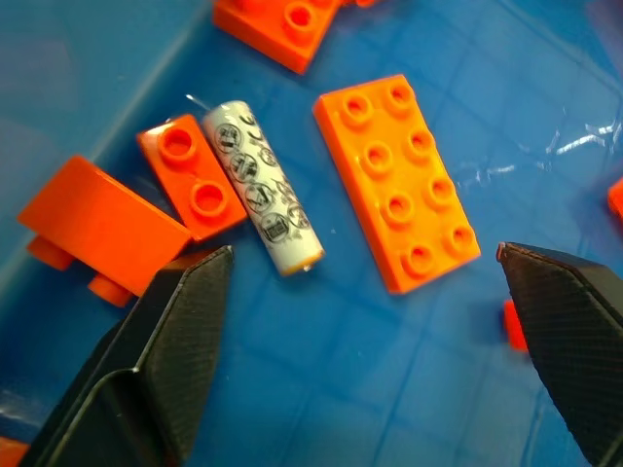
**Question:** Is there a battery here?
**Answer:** Yes, a small cylindrical battery is lying among the bricks.

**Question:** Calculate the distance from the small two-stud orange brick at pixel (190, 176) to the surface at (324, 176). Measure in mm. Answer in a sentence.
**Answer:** In the real scene, the small two-stud orange brick at pixel (190, 176) and the surface at (324, 176) are separated by 41 millimeters, point to point.

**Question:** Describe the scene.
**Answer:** Several orange toy bricks and a light-coloured battery with printed symbols lie on a shiny blue surface. Two dark gripper fingers reach in from the lower left and the right.

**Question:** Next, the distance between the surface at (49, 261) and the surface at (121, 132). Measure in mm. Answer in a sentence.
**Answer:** Taking depth into account, the surface at (49, 261) and the surface at (121, 132) are 38 millimeters apart.

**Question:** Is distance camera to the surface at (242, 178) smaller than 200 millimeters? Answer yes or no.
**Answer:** Yes.

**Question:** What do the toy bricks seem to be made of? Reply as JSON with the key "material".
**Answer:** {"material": "plastic"}

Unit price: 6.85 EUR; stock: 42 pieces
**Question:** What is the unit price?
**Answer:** 6.85 EUR

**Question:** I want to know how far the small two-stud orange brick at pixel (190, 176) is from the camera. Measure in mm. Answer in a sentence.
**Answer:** From the look of it, the small two-stud orange brick at pixel (190, 176) is 96 millimeters from the camera.

